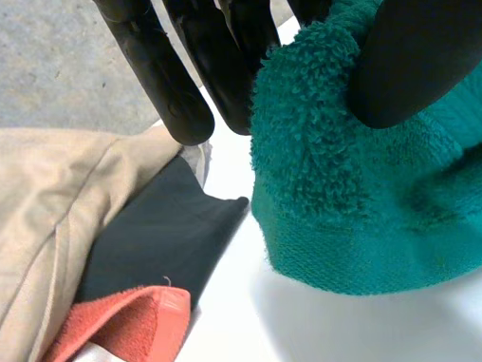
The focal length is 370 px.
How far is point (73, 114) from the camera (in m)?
0.592
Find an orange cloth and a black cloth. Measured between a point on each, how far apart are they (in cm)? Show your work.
Orange cloth: at (129, 320), depth ≈ 20.3 cm
Black cloth: at (157, 231), depth ≈ 25.0 cm
Gap in the image plane ≈ 3.7 cm
Depth gap = 25.0 - 20.3 = 4.7 cm
Straight-line distance = √(gap in the image plane² + depth gap²) = √(3.7² + 4.7²) = 6.0 cm
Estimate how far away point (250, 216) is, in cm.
26.1
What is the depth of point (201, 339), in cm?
19.7
